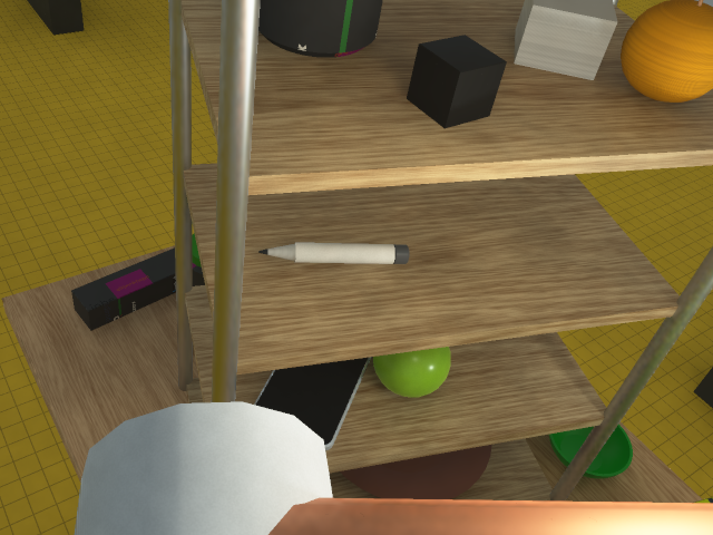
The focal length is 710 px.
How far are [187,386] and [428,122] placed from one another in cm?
48.5

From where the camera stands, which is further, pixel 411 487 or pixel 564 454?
pixel 564 454

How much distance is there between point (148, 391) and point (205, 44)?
459mm

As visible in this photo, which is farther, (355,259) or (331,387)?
(331,387)

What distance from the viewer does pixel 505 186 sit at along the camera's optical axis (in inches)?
25.33

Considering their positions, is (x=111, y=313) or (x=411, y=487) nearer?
(x=411, y=487)

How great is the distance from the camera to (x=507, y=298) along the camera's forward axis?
53.4cm

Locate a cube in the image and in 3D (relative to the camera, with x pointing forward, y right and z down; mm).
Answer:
(455,80), at (394, 54, -103)

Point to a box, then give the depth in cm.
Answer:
(126, 290), 84.3 cm

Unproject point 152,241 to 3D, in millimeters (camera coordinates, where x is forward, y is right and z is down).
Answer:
(2351, -689, -88)

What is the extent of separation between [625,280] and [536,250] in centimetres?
7.2

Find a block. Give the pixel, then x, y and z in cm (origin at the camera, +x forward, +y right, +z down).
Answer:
[564, 36], at (47.4, 13.7, -15.3)

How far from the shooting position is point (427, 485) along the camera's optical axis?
0.73 m

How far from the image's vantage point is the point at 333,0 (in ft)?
1.40

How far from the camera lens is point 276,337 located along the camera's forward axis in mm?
470

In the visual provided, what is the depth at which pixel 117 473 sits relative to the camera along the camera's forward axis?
23.4 centimetres

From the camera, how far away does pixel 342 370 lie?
63.6cm

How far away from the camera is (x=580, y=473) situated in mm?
707

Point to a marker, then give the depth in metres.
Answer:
[341,253], 0.523 metres

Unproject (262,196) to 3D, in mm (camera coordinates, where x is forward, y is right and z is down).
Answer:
(579, -78, -58)

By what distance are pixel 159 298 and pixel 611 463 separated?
56.7cm
